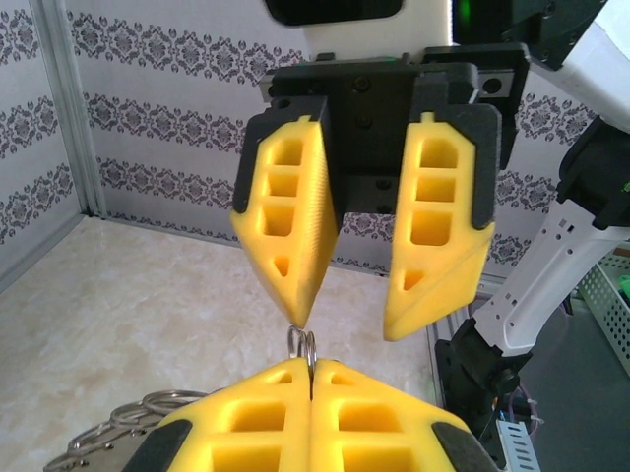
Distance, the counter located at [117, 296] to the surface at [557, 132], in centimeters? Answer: About 78.6 cm.
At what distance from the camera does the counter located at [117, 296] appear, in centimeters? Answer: About 64.6 cm.
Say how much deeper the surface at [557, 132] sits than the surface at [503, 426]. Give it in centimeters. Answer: About 9.2 cm.
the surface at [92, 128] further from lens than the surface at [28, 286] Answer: Yes.
